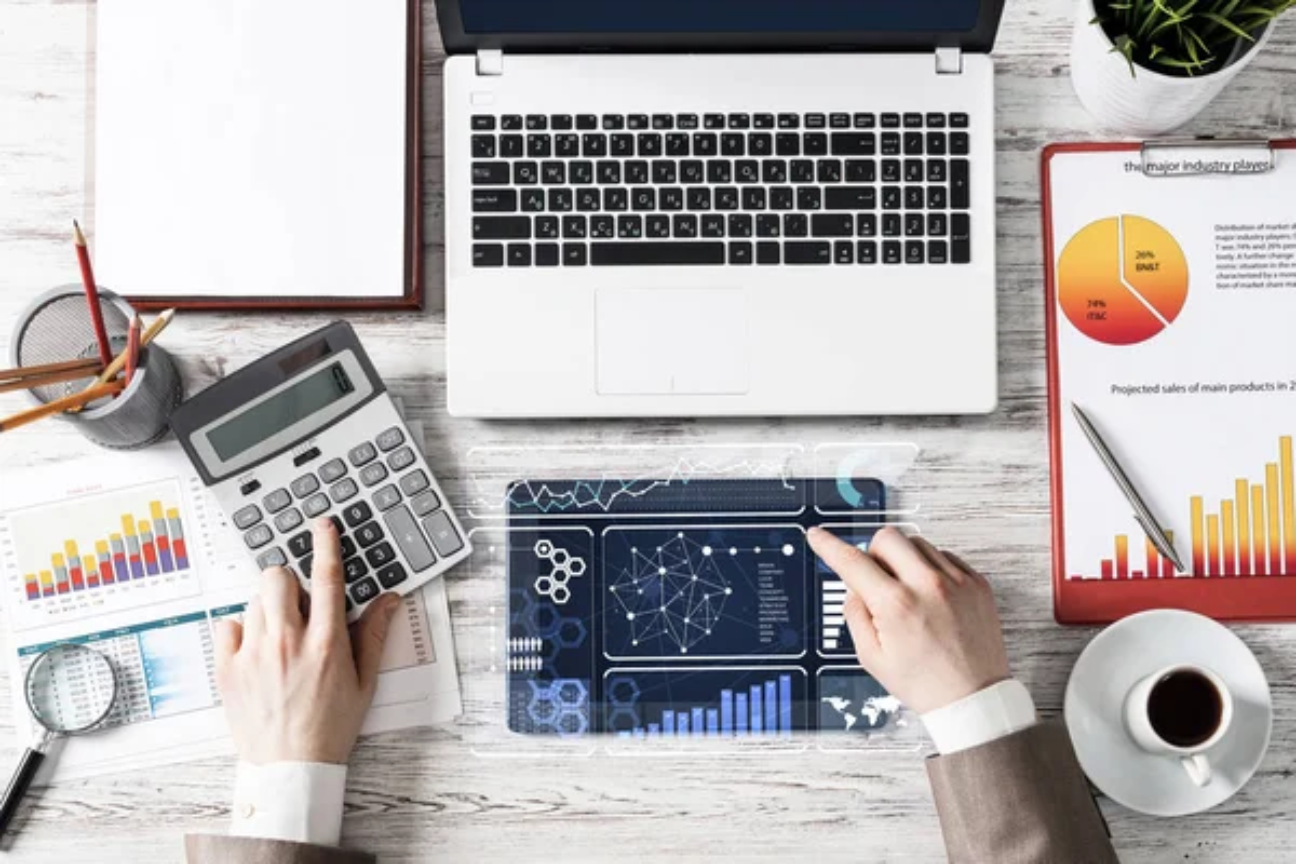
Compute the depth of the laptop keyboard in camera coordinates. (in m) about 1.2m
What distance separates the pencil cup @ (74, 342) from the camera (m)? about 1.2m
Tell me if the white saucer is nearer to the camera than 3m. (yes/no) yes
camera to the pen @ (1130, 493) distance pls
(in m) about 1.2m
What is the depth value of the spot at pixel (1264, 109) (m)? about 1.3m
